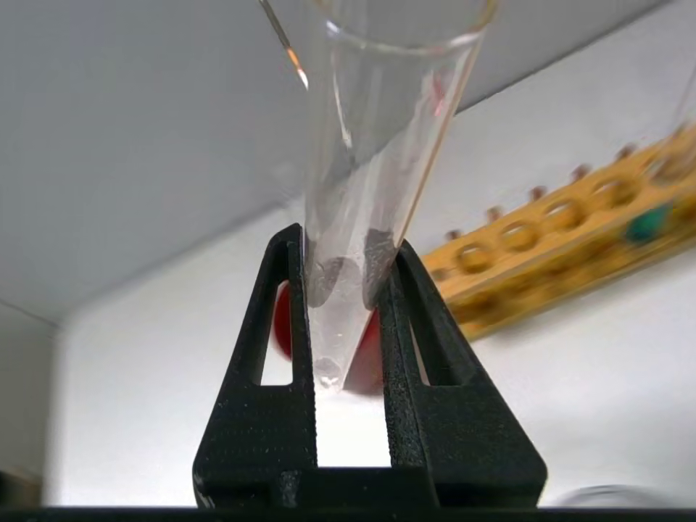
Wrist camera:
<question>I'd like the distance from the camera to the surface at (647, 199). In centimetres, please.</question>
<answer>28.9</answer>
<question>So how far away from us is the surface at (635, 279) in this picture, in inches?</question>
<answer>14.0</answer>
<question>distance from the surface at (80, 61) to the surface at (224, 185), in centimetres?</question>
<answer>17.5</answer>
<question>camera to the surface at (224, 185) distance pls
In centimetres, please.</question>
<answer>46.9</answer>
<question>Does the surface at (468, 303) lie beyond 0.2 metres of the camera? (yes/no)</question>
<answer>yes</answer>
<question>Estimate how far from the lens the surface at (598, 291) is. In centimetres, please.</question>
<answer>35.9</answer>
